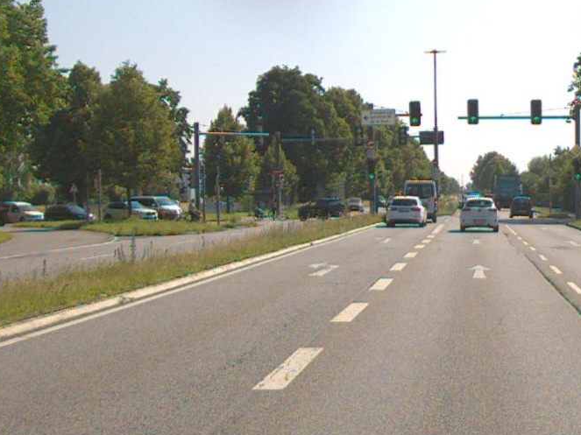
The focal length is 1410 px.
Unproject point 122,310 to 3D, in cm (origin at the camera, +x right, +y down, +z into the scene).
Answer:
(-216, 115, 1908)

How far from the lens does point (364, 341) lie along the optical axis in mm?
15007

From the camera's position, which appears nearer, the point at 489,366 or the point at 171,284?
the point at 489,366

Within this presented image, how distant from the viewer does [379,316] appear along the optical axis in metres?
17.9

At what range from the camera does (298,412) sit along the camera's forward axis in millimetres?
10207

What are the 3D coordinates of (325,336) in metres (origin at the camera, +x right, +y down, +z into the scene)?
(0.39, 1.24, 15.51)

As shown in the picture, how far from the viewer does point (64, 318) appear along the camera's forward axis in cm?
1768

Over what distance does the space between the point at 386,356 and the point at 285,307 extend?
6.04 metres

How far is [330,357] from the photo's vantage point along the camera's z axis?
1359 cm

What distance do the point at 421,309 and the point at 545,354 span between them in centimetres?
531

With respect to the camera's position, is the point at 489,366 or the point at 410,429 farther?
the point at 489,366

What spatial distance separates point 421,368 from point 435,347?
70.5 inches

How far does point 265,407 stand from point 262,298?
1085 cm

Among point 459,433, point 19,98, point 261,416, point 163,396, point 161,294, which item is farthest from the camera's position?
point 19,98

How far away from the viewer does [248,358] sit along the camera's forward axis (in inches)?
539

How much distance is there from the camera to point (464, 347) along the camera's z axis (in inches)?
566

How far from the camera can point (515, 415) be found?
9.99m

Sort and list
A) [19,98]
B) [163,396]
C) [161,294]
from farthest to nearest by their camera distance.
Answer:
[19,98] > [161,294] > [163,396]

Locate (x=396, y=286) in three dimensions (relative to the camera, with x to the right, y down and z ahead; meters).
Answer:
(1.77, 1.11, 23.72)

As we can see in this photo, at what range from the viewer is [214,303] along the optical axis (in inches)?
800

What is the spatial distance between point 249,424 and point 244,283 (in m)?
15.6

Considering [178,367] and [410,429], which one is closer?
[410,429]

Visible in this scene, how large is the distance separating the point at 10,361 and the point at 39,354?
2.04 ft
